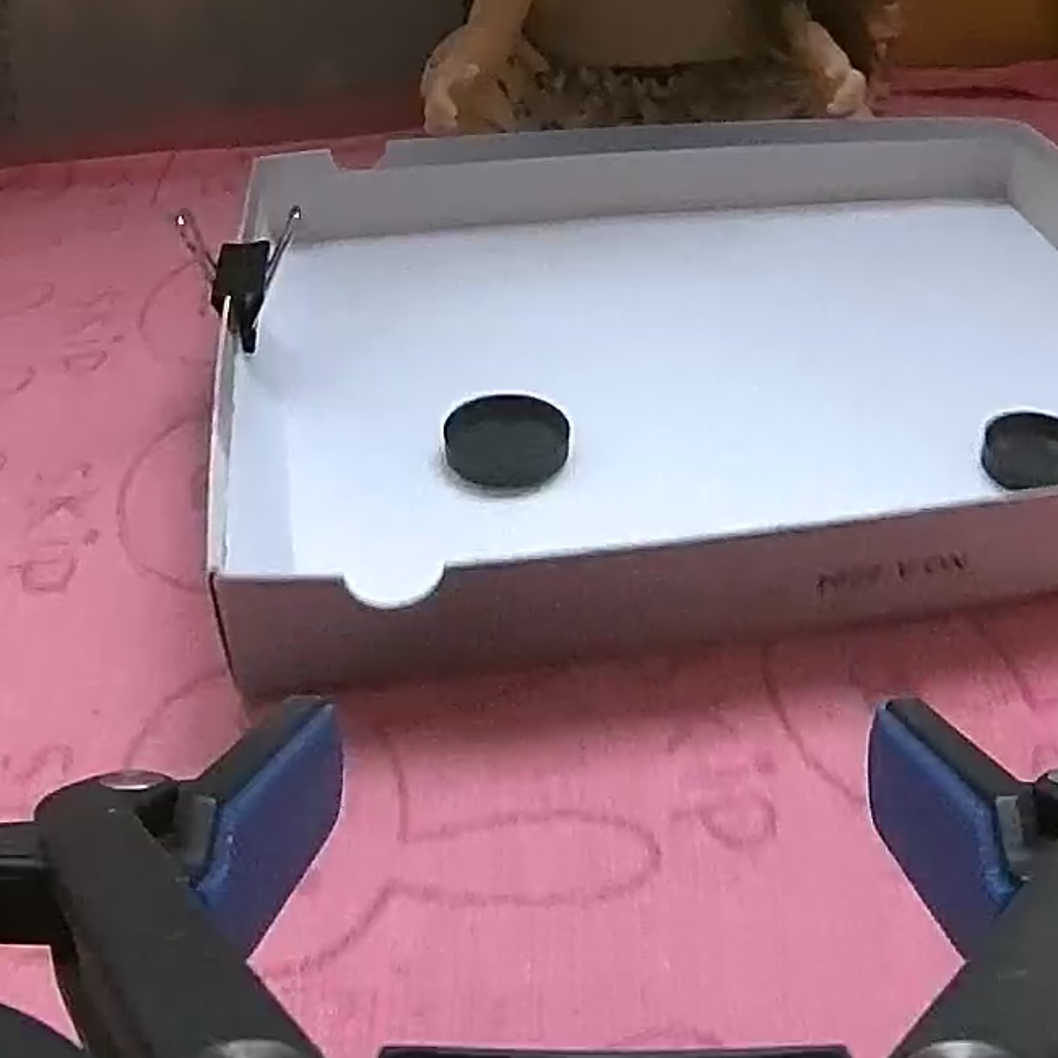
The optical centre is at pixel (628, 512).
(1) Tell me the x, y and z of the black round disc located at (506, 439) as seen from the camera, in cm, with x right, y down, z forward.
Solution: (-2.9, 0.4, 32.8)
